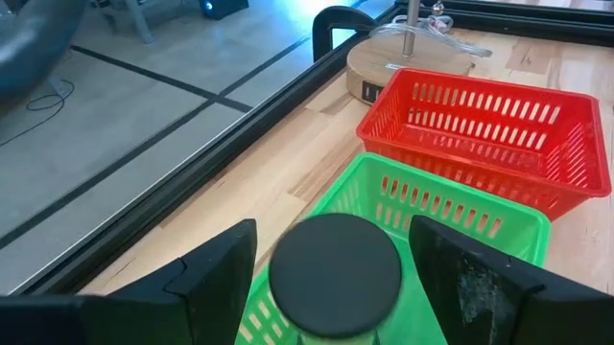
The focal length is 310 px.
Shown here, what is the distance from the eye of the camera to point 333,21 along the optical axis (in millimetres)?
468

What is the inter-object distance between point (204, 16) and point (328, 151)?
11.660ft

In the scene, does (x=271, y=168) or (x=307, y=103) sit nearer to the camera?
(x=271, y=168)

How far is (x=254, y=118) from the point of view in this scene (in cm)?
32.7

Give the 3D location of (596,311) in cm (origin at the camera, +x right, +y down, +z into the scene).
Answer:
(4.3, 2.0, 4.6)

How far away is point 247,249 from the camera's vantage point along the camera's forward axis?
0.303ft

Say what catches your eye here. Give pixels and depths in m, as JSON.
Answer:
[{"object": "red tray", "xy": [484, 129], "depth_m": 0.282}]

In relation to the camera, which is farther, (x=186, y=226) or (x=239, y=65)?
(x=239, y=65)

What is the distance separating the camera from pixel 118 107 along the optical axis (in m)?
2.085

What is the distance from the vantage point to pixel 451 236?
8.7cm

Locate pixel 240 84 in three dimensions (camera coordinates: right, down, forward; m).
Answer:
(-0.476, -0.628, 2.149)

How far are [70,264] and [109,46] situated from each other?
3.439 meters

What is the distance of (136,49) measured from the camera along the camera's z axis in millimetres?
2793

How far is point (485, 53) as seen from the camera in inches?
14.66

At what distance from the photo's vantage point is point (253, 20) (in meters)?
3.027

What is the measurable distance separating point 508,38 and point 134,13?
319.6cm

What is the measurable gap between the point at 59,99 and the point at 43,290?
2.712 m

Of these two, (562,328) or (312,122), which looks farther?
(312,122)
